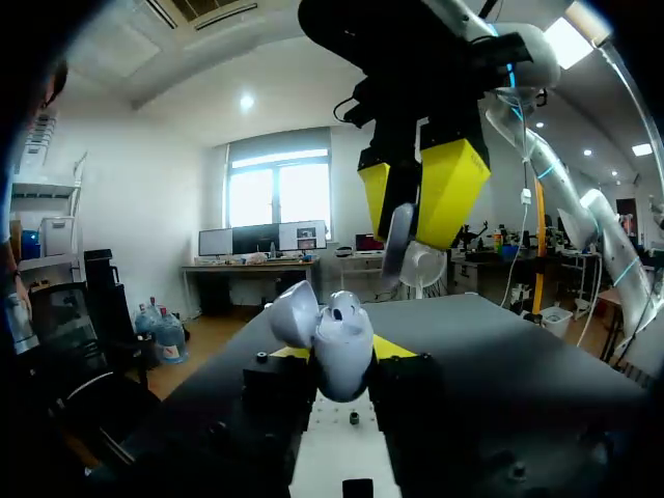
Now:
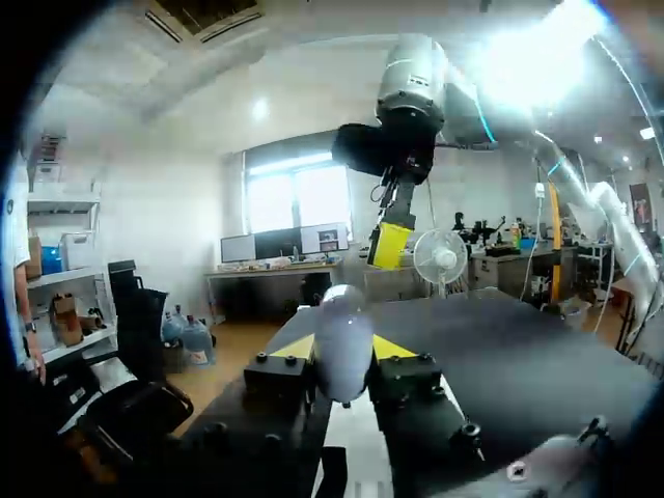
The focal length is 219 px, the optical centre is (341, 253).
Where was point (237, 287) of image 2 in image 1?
[212, 282]
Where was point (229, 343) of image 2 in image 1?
[202, 339]
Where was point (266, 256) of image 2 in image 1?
[242, 251]
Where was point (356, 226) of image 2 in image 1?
[335, 225]
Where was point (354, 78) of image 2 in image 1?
[345, 76]
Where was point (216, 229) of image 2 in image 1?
[195, 221]
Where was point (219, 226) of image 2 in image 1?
[198, 218]
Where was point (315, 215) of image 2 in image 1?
[295, 211]
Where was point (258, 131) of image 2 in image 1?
[244, 124]
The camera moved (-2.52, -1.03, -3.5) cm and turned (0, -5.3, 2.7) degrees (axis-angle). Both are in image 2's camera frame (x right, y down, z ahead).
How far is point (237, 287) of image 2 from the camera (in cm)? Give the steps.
Match in image 1: (212, 282)
Lens distortion: too large to triangulate
Estimated depth ≈ 282.1 cm
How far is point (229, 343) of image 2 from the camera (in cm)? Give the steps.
Match in image 1: (202, 339)
Lens distortion: too large to triangulate
Estimated depth ≈ 194.9 cm
